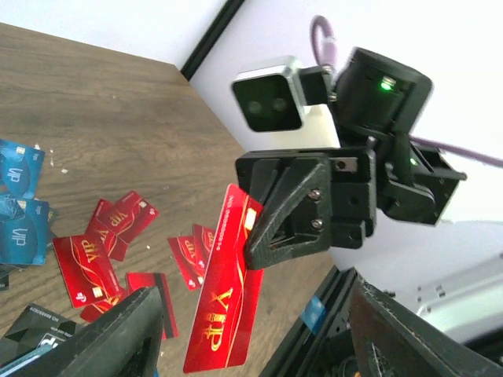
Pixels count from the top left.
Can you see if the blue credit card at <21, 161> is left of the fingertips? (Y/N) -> Y
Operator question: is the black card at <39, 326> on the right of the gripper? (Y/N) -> N
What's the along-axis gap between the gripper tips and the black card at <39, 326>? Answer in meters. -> I'd say 0.133 meters.
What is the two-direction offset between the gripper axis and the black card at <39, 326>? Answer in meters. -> Move 0.202 meters left and 0.163 meters down.
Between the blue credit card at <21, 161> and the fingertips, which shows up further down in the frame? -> In the frame, the fingertips appear further down.
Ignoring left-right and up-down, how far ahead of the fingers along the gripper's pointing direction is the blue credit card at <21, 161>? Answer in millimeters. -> 286 millimeters ahead.
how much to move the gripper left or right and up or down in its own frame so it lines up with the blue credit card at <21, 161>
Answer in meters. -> Go 0.290 meters left and 0.054 meters down.
